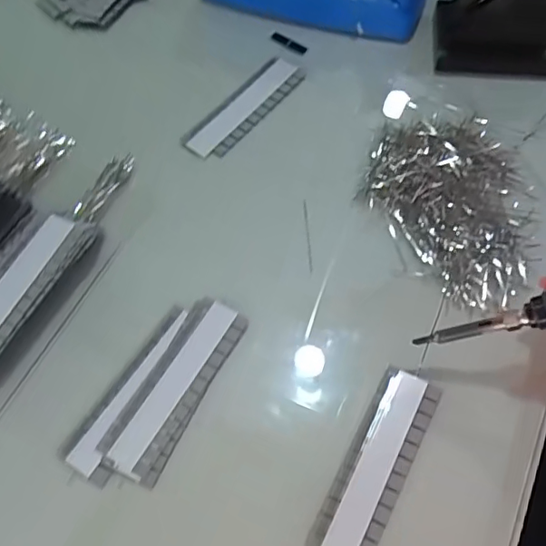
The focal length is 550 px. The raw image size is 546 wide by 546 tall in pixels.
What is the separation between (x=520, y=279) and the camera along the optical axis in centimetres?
40.8

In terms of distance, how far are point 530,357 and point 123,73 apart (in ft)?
1.365

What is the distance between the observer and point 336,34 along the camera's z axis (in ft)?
1.692

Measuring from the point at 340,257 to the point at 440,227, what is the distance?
7.9 cm

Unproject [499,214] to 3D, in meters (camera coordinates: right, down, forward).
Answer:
(0.175, -0.045, 0.427)

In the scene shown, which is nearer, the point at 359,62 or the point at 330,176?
the point at 330,176

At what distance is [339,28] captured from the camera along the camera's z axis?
0.522m

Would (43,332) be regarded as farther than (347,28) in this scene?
No

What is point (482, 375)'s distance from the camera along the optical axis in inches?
14.88

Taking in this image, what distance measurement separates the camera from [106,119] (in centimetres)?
49.3

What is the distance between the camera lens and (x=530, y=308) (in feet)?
1.061

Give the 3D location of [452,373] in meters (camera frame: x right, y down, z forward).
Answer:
(0.123, 0.069, 0.379)

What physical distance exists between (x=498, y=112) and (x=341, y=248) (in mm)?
190

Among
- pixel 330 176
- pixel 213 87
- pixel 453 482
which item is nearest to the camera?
pixel 453 482

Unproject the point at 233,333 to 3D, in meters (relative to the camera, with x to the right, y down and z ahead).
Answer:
(-0.028, 0.043, 0.393)

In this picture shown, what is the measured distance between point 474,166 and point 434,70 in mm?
109

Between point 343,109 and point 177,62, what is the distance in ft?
0.537

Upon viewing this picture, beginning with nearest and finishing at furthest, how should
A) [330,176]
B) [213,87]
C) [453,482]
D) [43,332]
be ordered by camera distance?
1. [453,482]
2. [43,332]
3. [330,176]
4. [213,87]

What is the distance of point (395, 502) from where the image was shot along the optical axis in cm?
34.1

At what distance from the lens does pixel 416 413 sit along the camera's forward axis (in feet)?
1.193

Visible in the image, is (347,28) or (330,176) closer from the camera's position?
(330,176)

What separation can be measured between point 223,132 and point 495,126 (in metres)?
0.233

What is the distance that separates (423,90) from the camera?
483 mm
